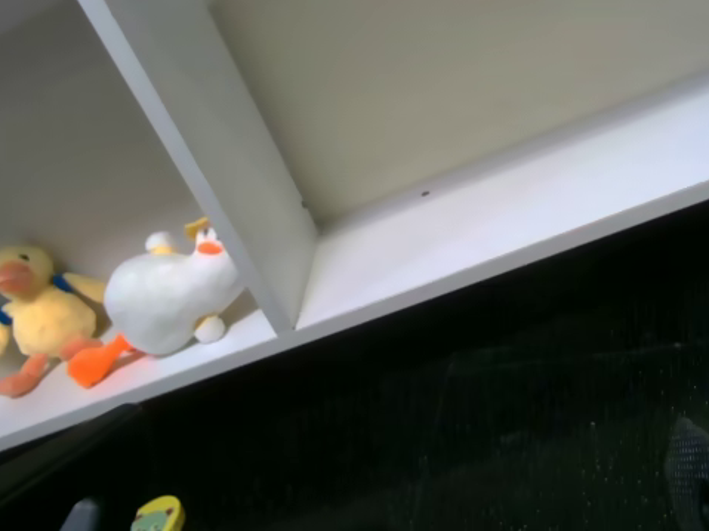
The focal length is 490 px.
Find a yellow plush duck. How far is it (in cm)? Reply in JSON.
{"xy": [51, 318], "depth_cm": 43.0}
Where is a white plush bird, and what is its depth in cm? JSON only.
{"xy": [172, 289], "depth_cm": 33.9}
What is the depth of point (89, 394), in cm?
36.5
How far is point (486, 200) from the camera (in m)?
0.39
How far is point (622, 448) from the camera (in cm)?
26.0
